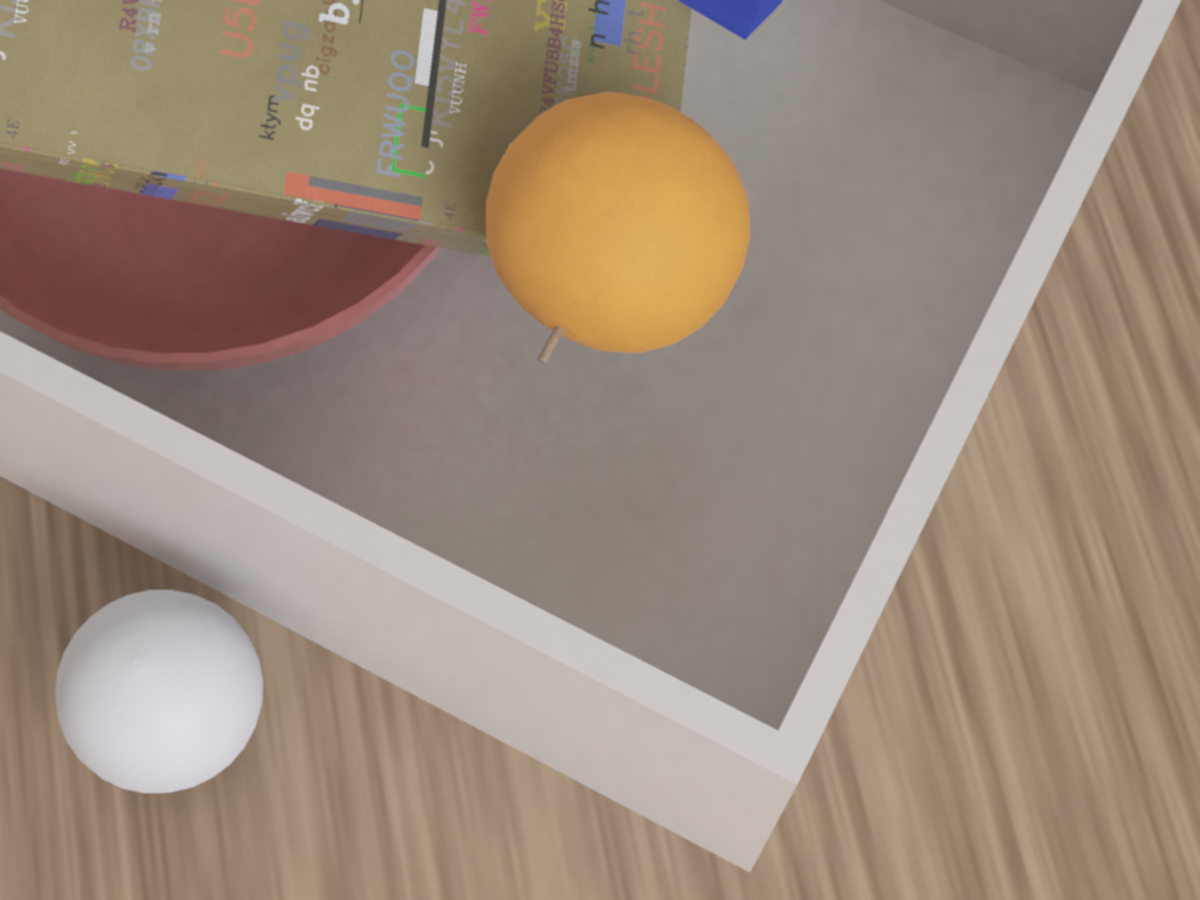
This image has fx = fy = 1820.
Q: When you look at this photo, can you tell me which of the two, the spot at [783, 745] or the spot at [775, 330], is positioned farther away from the camera that took it?
A: the spot at [775, 330]
Q: depth of the spot at [1031, 336]
Roughly is fine.
A: Roughly 59 cm from the viewpoint.
Q: At what distance from the camera does the ball at [159, 691] appear? Roughly is fine.
A: I'd estimate 48 cm.
Q: What is the Euclidean distance between the spot at [1031, 336] and the ball at [159, 691]? Roughly is fine.
A: Somewhere around 30 cm.
Q: how far is the spot at [1135, 503] from the spot at [783, 745] in real life
Roughly is fine.
A: Somewhere around 20 cm.
Q: How far apart, point to point, are the spot at [701, 608] and the spot at [588, 18]? Roughly is fine.
A: 18 cm or so.
Q: How far apart, point to point, are the spot at [775, 330] and the spot at [294, 263]? Roughly is fine.
A: ~16 cm
Q: In this picture, how far from the camera is the spot at [588, 18]? Roughly is fine.
A: The spot at [588, 18] sits about 52 cm away.
